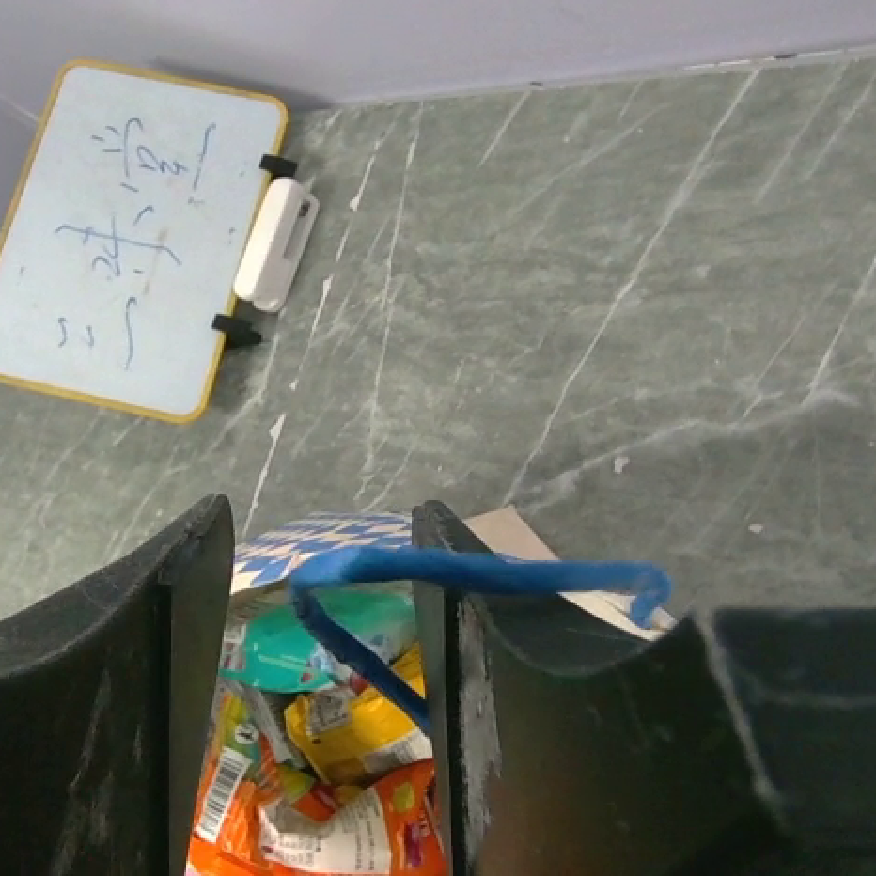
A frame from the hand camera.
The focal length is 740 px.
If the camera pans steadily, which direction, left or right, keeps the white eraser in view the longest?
Left.
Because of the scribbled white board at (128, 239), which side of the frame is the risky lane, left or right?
Left.
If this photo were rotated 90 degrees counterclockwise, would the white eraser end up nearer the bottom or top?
Bottom.
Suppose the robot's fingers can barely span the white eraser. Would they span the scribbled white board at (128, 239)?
No.
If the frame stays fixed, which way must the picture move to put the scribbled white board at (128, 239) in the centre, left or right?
Right.
